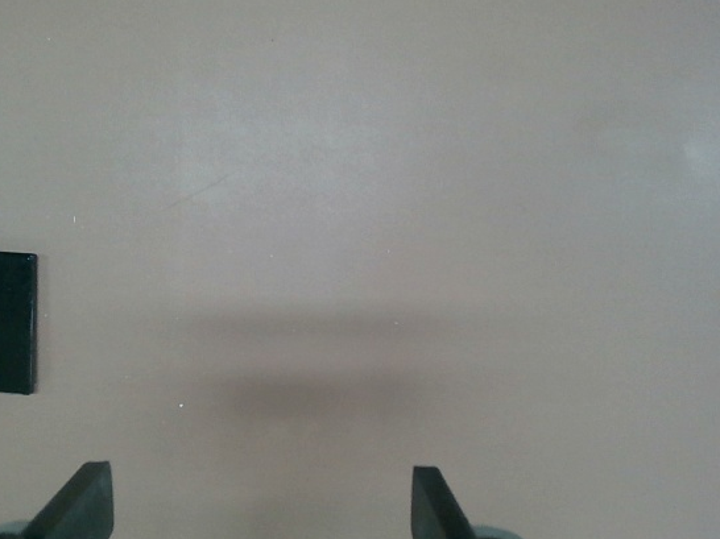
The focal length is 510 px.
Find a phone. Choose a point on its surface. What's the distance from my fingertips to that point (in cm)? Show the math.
Where the fingertips would meet: at (267, 477), depth ≈ 16.4 cm
Phone: at (0, 277), depth ≈ 54.9 cm
Forward = object depth - fingertip depth = 54.9 - 16.4 = 38.5 cm
Right of the fingertips ≈ -31.5 cm
Down from the fingertips ≈ -7.6 cm
Total distance = sqrt(forward^2 + right^2 + down^2) = sqrt(38.5^2 + (-31.5)^2 + (-7.6)^2) = 50.3 cm
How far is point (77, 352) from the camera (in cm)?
56.8
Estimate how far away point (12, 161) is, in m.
0.539
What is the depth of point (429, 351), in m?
0.571
